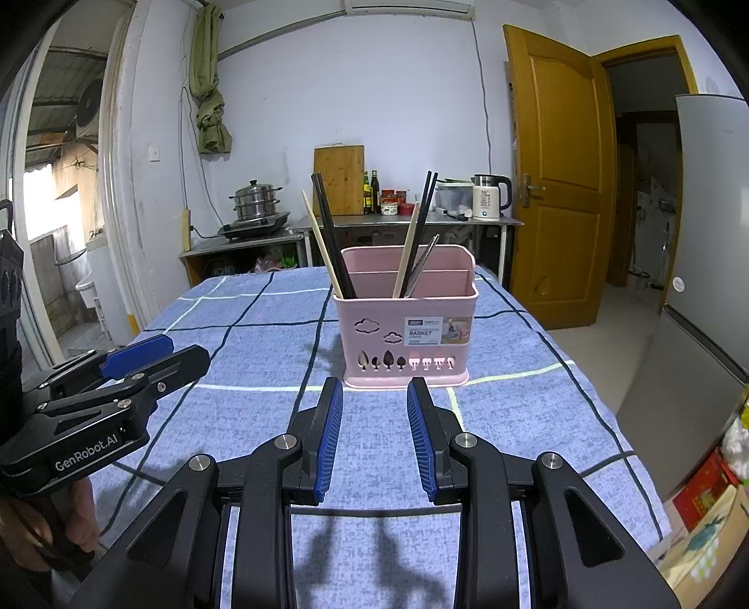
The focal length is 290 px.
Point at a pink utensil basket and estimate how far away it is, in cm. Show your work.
Pixel: (396, 341)
Edges: (338, 319), (473, 314)
Apparent size = sqrt((473 - 338)^2 + (319 - 314)^2) = 135 px
Actual size ≈ 13.6 cm
Depth = focal length * actual size / apparent size = 290 * 13.6 / 135 = 29.2 cm
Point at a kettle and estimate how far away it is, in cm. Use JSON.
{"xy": [487, 197], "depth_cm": 124.0}
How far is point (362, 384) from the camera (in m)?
0.322
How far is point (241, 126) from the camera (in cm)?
143.2
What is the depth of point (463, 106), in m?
1.389
